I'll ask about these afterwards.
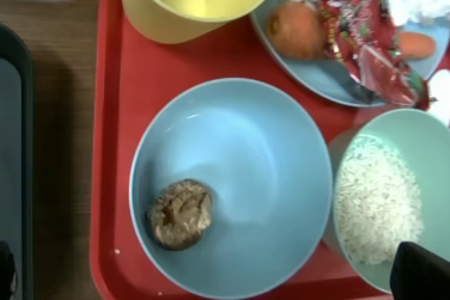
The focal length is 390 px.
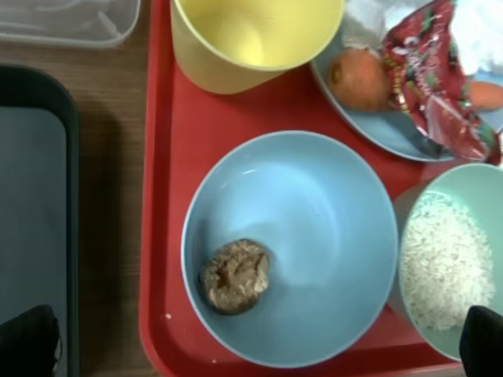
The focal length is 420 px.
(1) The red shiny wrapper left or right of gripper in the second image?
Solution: right
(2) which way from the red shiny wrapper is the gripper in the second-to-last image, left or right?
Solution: left
